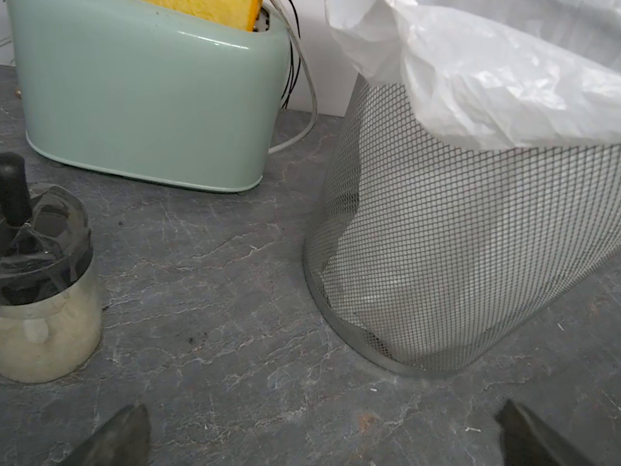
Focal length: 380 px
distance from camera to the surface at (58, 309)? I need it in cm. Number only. 22.0
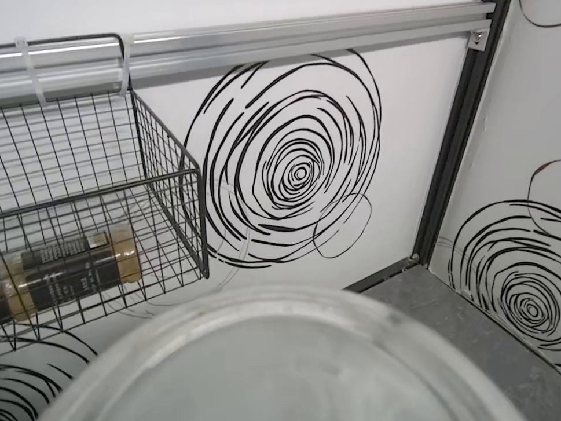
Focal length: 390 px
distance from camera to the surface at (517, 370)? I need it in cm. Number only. 57.6
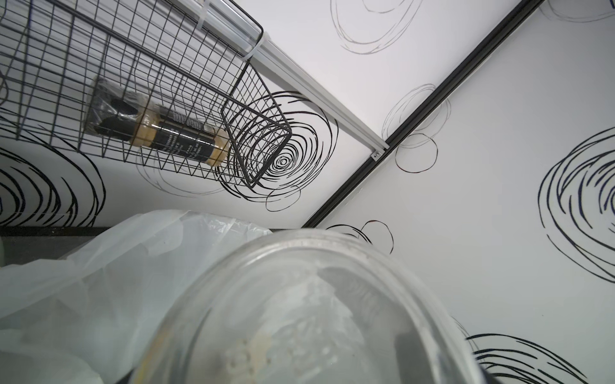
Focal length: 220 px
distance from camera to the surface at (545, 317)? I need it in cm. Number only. 44.8
